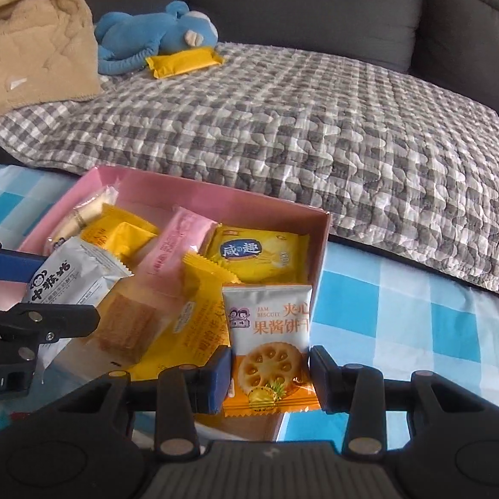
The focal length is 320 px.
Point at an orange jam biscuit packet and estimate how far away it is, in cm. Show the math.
Position in the image: (269, 320)
Edges: (264, 285), (271, 413)
Size in the image = sqrt((271 - 264)^2 + (413 - 285)^2) = 128 px
Real size ≈ 6.1 cm
Distance from the camera = focal length * real size / size in the image = 320 * 6.1 / 128 = 15.2 cm
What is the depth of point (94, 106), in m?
0.369
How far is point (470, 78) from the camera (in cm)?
51.4
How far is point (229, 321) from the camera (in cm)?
15.0
